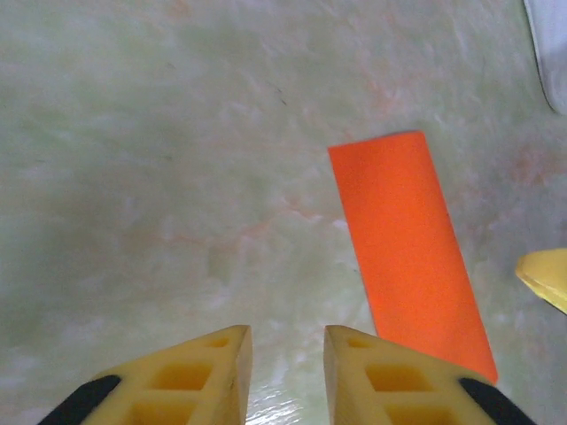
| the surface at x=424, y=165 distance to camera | 27.0cm. |
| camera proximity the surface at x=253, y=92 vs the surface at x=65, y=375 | The surface at x=65, y=375. |
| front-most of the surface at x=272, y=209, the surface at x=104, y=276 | The surface at x=104, y=276. |
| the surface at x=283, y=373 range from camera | 18.2cm. |
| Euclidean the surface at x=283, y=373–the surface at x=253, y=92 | 15.4cm. |
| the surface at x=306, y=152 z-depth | 21.0cm. |
